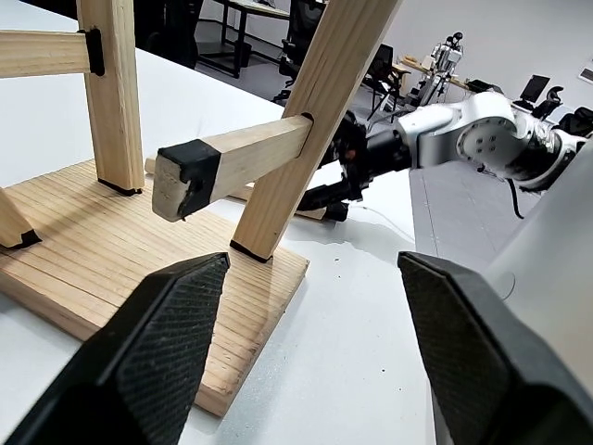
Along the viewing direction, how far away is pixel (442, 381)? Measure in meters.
0.069 meters
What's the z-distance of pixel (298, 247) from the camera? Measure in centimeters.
32.5 centimeters
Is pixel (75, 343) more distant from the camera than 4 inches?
yes
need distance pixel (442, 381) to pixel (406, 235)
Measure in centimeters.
36.7 centimeters
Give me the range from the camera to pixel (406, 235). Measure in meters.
0.415 meters
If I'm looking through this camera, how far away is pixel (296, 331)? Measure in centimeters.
23.9 centimeters
